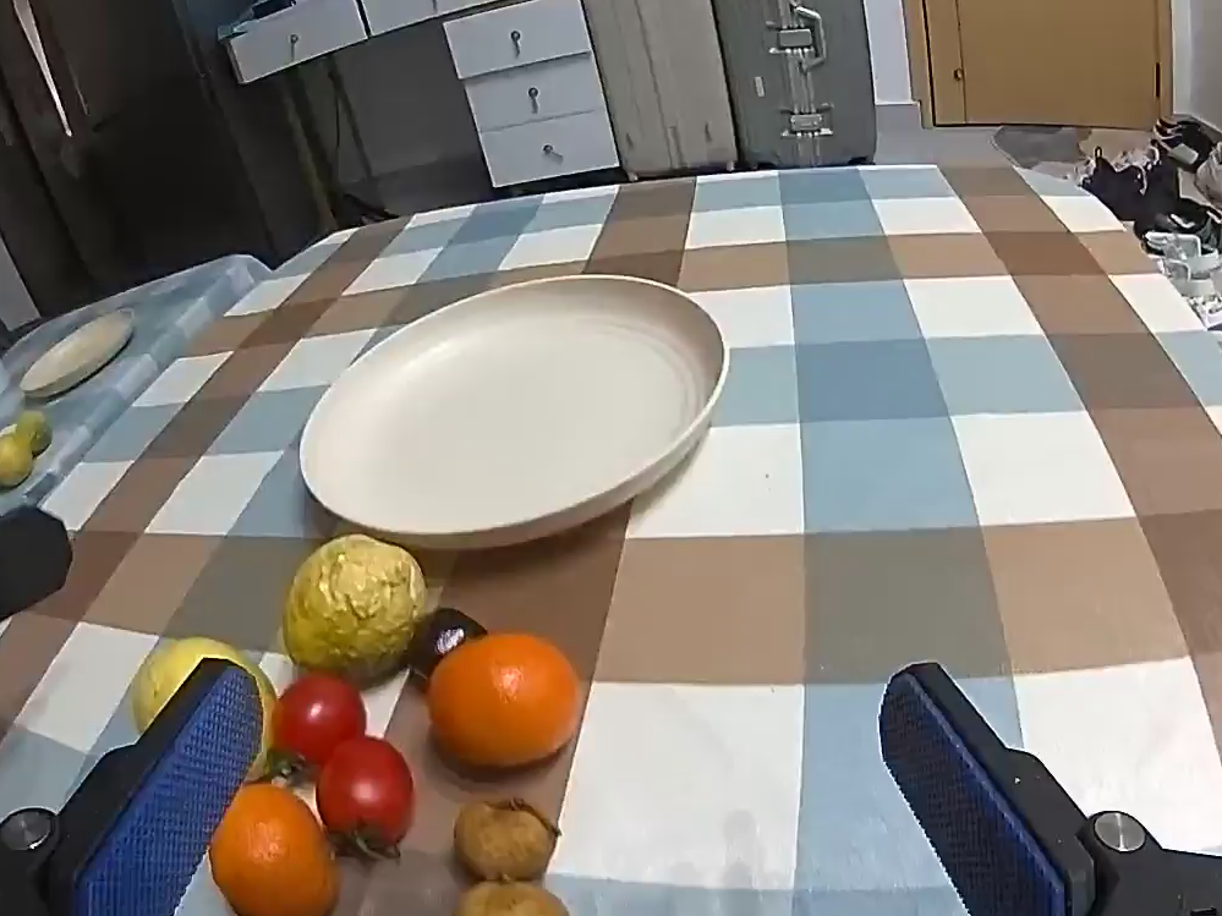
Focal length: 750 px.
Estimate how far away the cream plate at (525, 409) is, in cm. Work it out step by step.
Actual size ≈ 19.7 cm
Edge pixels: (306, 484), (725, 344)
Size in pixels = √((725 − 306)² + (484 − 344)²) = 442 px
Depth = focal length × actual size / size in pixels = 750 × 19.7 / 442 = 33.4 cm
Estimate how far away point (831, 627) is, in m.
0.23
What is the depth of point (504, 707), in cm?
19.3
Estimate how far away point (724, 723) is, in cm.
21.0
